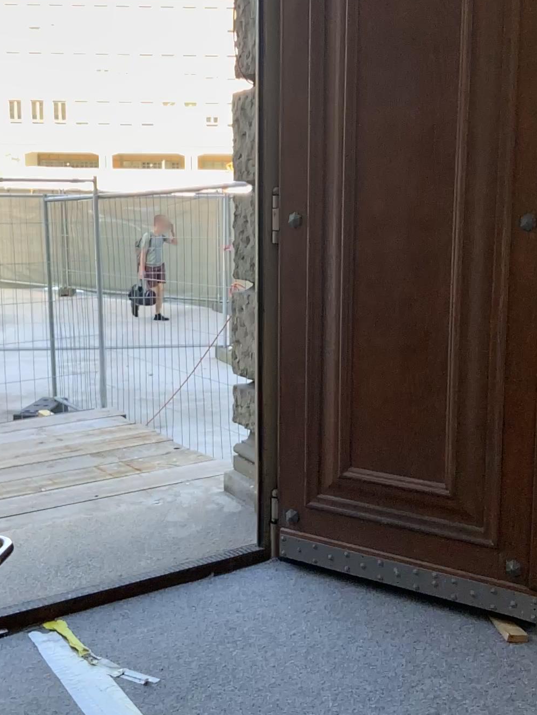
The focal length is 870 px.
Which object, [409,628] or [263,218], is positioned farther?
[263,218]

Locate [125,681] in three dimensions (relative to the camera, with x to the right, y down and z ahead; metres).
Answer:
(-0.47, 1.06, 2.89)

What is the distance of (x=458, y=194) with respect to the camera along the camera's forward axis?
3.15 meters

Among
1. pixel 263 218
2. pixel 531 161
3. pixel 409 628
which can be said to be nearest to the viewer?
pixel 531 161

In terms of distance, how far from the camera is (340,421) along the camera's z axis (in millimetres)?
3556

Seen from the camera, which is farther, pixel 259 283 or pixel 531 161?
pixel 259 283

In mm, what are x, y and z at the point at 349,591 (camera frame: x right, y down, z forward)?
(327, 953, 3565)

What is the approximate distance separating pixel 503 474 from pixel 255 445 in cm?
118

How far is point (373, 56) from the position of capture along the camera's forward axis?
3256 millimetres

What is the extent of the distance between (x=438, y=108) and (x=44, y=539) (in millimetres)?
2535

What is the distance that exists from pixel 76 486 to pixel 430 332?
2.36 meters

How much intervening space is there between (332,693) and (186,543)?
1.31m

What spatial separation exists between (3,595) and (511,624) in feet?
6.32

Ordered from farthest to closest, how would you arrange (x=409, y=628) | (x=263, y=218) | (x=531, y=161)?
1. (x=263, y=218)
2. (x=409, y=628)
3. (x=531, y=161)

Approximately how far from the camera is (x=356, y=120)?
3.33 m

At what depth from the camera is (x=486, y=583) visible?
3.34m

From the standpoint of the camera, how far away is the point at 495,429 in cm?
319

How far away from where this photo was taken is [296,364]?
371cm

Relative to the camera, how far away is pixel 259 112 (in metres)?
3.67

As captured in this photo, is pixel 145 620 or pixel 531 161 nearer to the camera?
pixel 531 161

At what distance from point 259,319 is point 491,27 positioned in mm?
1523

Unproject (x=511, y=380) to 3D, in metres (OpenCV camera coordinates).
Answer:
(0.88, 0.08, 3.15)

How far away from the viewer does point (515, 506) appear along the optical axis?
3207mm
